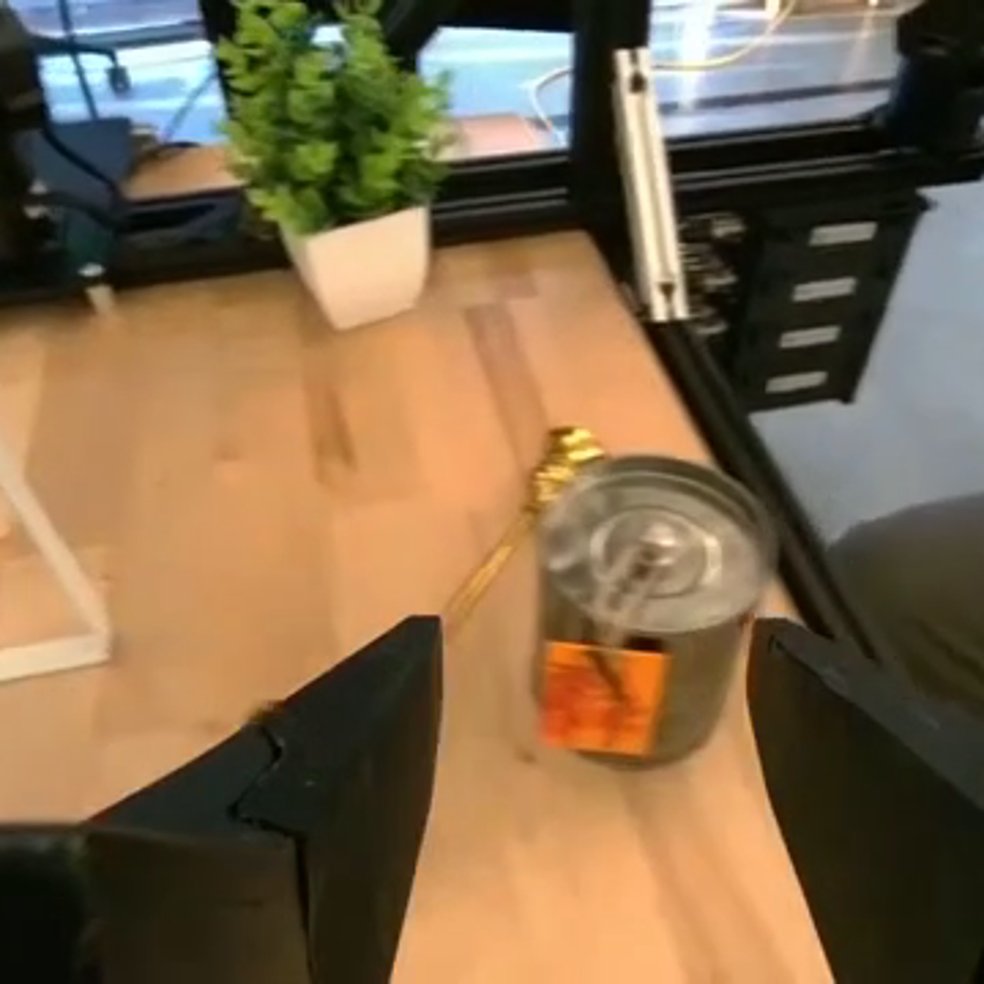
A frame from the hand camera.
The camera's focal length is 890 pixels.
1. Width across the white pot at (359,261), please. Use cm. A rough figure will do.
About 7 centimeters, judging by the image.
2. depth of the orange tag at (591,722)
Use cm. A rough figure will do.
29 centimeters.
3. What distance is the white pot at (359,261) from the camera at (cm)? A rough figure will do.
47 centimeters, roughly.
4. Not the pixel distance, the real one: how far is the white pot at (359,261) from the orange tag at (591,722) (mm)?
Looks like 293 millimeters.
